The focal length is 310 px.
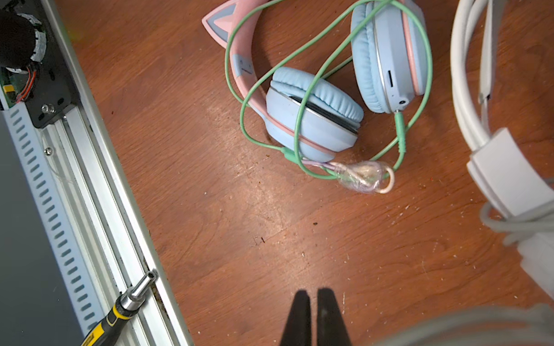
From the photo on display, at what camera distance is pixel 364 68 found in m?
0.21

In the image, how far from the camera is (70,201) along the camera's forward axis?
1.373 feet

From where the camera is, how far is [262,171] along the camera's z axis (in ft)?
1.08

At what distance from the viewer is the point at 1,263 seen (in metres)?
0.47

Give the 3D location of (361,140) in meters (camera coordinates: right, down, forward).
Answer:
(0.082, -0.030, 0.287)

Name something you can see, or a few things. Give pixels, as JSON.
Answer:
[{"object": "white cable", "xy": [438, 331]}]

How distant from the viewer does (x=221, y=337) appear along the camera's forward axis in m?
0.36

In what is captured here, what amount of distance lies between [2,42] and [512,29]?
0.53 meters

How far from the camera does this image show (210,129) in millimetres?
346

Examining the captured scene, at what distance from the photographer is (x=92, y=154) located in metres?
0.41

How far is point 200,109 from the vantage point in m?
0.35

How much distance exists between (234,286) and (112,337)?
0.15 meters

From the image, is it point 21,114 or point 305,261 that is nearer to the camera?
point 305,261

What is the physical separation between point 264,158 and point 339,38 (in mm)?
138

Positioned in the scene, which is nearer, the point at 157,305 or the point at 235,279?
the point at 235,279

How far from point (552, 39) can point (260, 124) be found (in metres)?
0.28

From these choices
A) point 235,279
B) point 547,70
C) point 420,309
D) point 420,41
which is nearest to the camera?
point 420,41

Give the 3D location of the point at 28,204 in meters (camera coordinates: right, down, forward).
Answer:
(-0.317, 0.034, 0.445)
